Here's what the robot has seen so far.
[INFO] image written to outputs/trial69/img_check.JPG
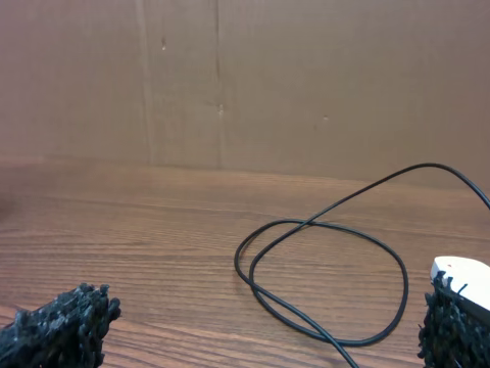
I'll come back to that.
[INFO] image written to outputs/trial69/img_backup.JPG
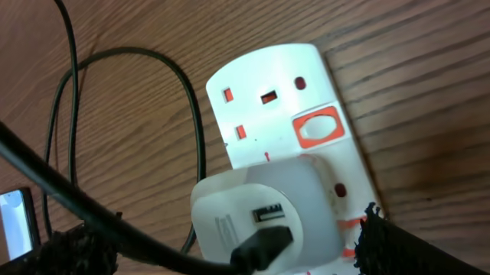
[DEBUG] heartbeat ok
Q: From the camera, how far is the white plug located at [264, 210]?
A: 9.7 cm
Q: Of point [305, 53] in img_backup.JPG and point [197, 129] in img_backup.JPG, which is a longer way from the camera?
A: point [197, 129] in img_backup.JPG
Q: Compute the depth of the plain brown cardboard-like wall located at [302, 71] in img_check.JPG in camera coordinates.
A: 56.1 cm
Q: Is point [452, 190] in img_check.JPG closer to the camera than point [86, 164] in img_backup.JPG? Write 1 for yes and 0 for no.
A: 0
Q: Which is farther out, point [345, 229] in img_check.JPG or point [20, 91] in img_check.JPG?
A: point [20, 91] in img_check.JPG
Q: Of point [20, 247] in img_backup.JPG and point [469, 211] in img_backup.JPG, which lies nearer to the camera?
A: point [469, 211] in img_backup.JPG
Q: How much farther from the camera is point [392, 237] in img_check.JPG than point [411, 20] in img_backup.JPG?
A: 32.1 cm
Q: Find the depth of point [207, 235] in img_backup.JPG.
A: 11.1 cm
